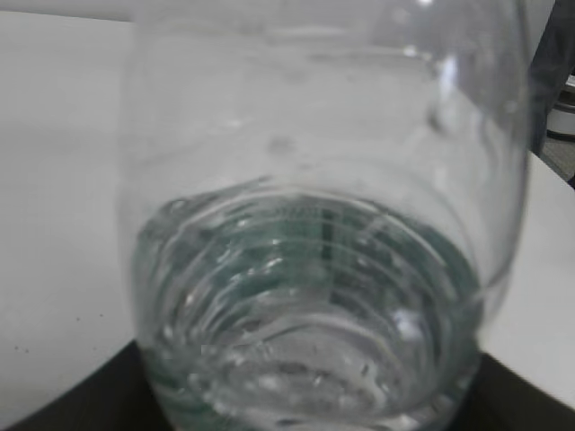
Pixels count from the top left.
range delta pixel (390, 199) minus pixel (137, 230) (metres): 0.049
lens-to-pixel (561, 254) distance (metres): 0.247
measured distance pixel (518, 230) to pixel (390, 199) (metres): 0.078
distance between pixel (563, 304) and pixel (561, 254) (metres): 0.044
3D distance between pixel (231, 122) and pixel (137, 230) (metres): 0.139
